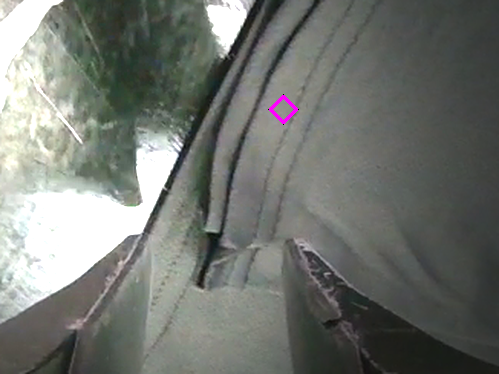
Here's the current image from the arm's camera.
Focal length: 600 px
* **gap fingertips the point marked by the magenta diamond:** 41 mm.
